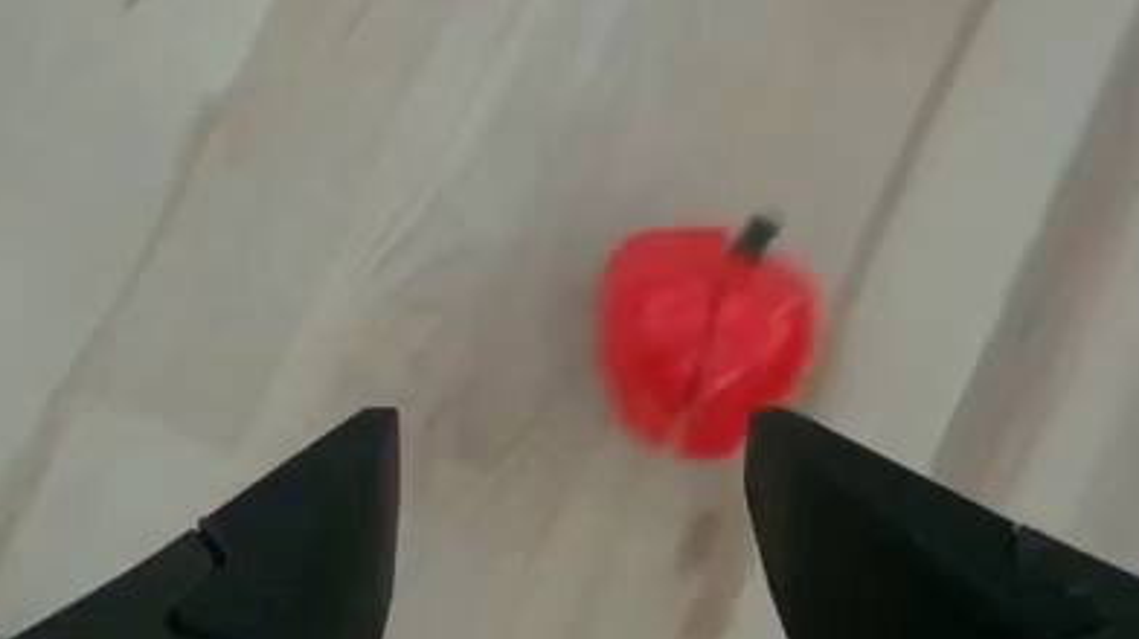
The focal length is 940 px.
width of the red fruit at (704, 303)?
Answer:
5.3 centimeters
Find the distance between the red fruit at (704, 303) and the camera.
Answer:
22.5 centimeters
